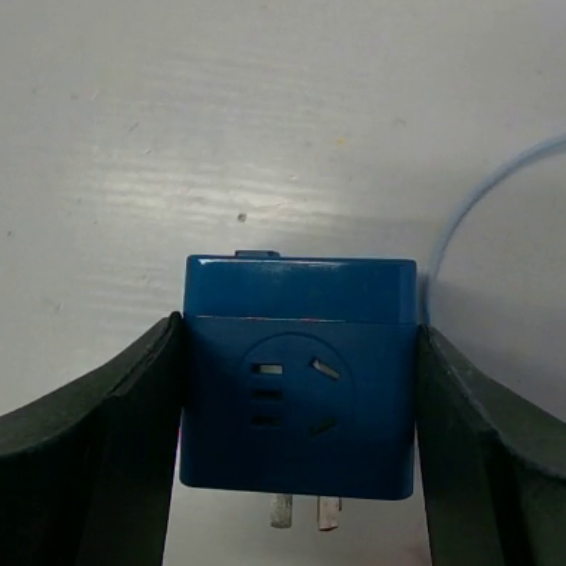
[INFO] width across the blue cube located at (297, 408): 5 centimetres.
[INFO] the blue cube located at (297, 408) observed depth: 13 centimetres.
